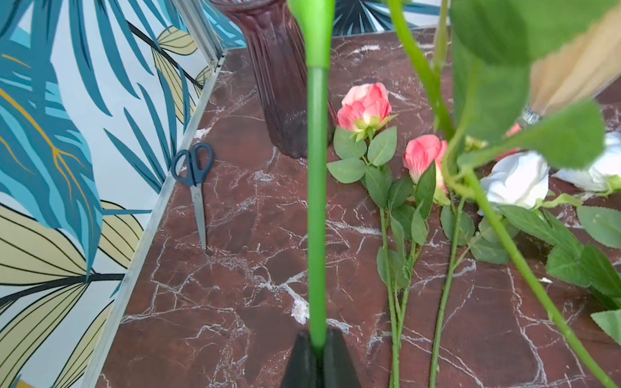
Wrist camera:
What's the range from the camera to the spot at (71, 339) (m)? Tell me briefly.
The spot at (71, 339) sits about 0.375 metres away.
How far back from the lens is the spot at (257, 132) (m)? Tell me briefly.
Roughly 0.461 metres.
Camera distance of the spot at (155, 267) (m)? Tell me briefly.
Depth: 0.387 metres.
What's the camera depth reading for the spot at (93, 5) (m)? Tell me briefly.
Its depth is about 0.380 metres.
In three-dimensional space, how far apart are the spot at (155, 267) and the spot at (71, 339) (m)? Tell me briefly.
Around 0.124 metres.
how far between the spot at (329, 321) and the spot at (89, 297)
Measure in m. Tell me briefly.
It's about 0.324 metres.
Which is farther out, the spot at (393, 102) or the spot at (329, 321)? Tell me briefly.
The spot at (393, 102) lies farther out.
